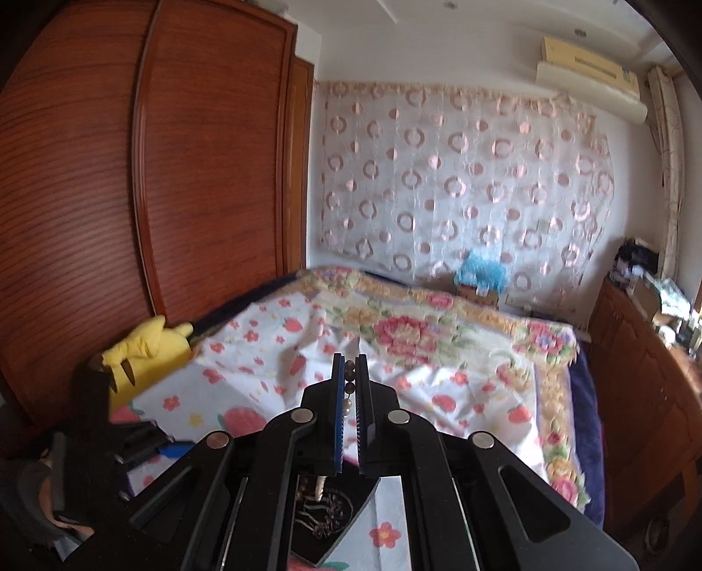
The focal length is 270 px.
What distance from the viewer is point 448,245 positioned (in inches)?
73.32

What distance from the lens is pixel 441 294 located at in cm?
131.9

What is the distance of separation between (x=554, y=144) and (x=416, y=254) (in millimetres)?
1357

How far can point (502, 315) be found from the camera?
1148 mm

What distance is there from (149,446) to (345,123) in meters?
2.23

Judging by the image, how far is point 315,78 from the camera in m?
1.74

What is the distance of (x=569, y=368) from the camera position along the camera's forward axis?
2.669 ft

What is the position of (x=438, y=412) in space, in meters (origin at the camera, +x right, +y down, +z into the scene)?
(0.250, 0.327, 0.684)

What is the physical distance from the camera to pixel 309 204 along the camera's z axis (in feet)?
7.37

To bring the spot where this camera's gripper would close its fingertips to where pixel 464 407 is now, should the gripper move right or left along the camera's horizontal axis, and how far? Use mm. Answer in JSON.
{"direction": "right", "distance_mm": 343}

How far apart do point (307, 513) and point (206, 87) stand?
1193 millimetres

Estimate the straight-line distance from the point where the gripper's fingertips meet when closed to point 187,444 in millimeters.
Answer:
198

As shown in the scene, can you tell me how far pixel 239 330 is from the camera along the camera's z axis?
87.6 cm

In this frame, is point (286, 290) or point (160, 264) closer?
point (160, 264)

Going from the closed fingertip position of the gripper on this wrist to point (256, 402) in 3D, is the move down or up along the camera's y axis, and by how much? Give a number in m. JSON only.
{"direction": "down", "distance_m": 0.137}

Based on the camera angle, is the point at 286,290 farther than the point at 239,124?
Yes

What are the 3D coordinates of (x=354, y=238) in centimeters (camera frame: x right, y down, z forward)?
(4.1, -47.1, 218.6)

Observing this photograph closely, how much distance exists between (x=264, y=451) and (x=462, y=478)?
5.7 cm

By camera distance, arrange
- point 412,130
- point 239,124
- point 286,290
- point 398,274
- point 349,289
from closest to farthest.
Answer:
point 239,124 < point 286,290 < point 349,289 < point 412,130 < point 398,274

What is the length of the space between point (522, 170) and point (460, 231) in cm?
65.6

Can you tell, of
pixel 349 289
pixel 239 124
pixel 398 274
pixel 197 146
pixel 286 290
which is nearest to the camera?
pixel 197 146

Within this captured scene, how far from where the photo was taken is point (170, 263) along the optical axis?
810 millimetres

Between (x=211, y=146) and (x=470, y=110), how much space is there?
1.61m

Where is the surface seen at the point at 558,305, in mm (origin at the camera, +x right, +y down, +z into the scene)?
(1523, 64, 1539)

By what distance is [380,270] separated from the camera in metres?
2.19

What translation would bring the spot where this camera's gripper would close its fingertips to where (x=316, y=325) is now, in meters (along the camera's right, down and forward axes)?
(-0.126, 0.076, 0.897)
